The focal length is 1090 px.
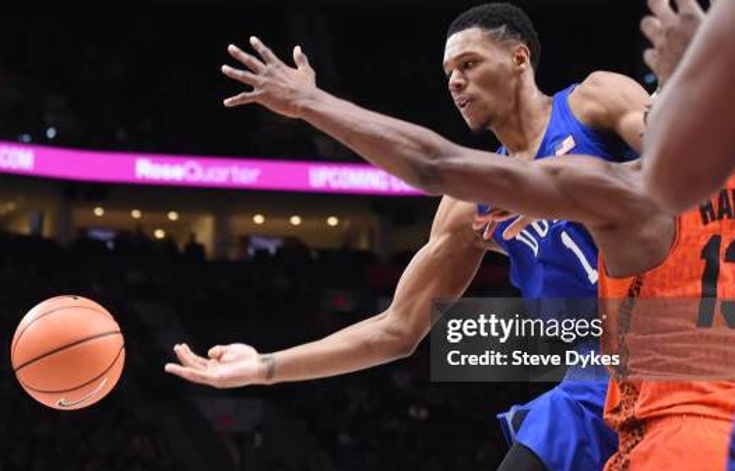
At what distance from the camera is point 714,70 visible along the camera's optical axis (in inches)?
60.5

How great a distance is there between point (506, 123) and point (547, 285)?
67cm

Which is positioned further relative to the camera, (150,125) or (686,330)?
(150,125)

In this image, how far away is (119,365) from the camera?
504cm

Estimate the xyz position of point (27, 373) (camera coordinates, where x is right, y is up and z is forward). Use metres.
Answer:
(-1.51, -0.61, 4.81)

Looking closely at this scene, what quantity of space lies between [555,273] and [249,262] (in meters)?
18.1

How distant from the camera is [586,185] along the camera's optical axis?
2297 millimetres

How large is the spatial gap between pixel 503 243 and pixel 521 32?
85 cm

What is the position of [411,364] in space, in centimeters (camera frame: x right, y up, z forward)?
(80, -235, 1986)

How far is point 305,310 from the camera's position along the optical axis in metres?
20.8

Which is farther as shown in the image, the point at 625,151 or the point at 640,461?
the point at 625,151

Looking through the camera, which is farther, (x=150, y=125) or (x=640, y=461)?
(x=150, y=125)

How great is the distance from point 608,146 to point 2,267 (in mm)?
16991

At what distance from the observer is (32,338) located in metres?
4.86

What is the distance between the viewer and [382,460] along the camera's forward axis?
56.0 feet

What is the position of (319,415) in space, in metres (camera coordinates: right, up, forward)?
(-0.81, -3.04, 18.33)

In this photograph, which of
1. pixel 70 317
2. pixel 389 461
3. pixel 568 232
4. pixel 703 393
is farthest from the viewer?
pixel 389 461

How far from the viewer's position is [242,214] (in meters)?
24.3

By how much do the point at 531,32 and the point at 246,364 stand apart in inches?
67.0

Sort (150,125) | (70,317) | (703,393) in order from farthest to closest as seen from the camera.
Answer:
1. (150,125)
2. (70,317)
3. (703,393)

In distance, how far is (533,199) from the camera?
2.26m

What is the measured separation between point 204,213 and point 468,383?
25.4 ft

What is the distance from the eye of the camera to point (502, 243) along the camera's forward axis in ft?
13.1
